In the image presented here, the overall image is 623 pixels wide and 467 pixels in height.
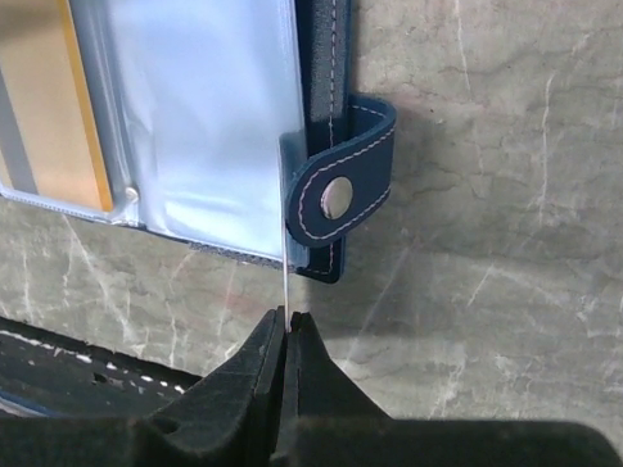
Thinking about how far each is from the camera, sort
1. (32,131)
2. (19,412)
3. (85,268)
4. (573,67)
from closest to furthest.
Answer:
1. (573,67)
2. (32,131)
3. (85,268)
4. (19,412)

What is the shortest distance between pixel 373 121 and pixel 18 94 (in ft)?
0.40

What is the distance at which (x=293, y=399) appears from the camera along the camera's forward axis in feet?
0.28

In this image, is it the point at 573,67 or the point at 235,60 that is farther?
the point at 235,60

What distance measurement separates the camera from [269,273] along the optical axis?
0.20 meters

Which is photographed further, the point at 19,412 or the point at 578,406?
the point at 19,412

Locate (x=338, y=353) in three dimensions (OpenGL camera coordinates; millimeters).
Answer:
(10, -44, -203)

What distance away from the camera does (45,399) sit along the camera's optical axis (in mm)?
329

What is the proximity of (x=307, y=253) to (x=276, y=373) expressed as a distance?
81 mm

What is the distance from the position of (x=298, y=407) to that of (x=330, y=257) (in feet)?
0.32

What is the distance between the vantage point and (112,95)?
173 mm

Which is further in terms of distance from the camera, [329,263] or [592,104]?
[329,263]

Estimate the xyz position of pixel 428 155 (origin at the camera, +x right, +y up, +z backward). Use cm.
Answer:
(3.1, 2.1, -15.0)

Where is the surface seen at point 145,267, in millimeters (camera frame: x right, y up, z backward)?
(-67, -14, -225)

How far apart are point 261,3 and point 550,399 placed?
145 millimetres

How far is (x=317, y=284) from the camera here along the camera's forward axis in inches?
7.48

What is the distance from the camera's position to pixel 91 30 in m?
0.16

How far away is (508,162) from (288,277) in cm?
8.2

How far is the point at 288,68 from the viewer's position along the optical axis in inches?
5.74

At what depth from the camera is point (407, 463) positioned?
31mm

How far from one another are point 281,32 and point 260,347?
7.9 cm

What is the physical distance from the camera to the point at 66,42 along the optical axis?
0.17m

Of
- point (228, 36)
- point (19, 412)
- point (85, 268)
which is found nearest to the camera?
point (228, 36)
